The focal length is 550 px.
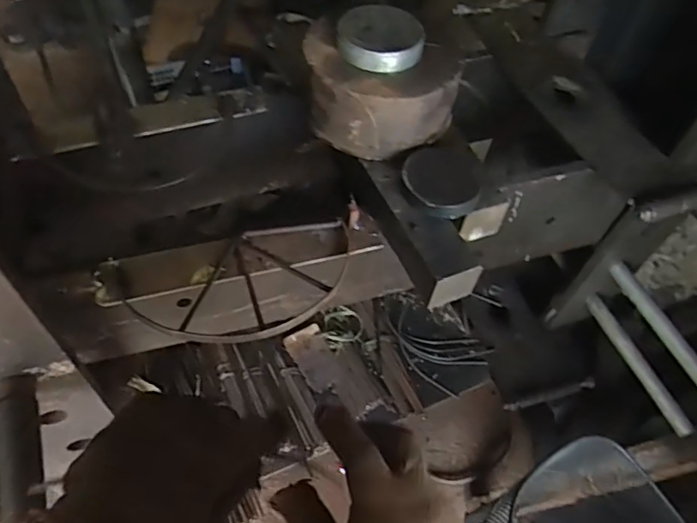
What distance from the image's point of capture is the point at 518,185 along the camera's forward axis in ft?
2.118

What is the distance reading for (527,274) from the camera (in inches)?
46.24

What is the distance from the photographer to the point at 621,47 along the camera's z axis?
77.4 centimetres

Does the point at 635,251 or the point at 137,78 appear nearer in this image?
the point at 635,251

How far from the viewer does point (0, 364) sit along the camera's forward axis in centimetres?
46.9

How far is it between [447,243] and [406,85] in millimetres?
157

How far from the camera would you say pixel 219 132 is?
2.157 ft

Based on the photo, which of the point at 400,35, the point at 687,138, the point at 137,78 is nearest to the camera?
the point at 400,35

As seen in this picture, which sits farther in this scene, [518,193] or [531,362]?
[531,362]

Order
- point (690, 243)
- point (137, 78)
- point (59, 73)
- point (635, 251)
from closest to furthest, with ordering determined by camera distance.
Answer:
point (635, 251), point (690, 243), point (137, 78), point (59, 73)

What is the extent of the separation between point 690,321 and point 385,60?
0.862 metres

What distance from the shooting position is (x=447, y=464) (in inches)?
54.17

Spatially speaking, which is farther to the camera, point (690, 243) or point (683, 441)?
point (690, 243)

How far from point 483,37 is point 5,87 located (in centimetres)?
63.2

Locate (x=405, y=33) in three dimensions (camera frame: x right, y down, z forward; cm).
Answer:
(5.7, -22.9, 54.9)

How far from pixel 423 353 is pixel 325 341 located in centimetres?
20.9

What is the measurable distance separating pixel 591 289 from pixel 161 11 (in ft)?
5.571

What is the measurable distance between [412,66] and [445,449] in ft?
3.587

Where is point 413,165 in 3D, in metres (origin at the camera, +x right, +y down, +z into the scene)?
(0.065, -0.095, 0.545)

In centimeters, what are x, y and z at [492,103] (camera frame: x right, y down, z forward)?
(21.7, -23.9, 82.4)

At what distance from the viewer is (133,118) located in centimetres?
62.5

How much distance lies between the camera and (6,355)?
46.2 centimetres

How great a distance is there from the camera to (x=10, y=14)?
2.076m
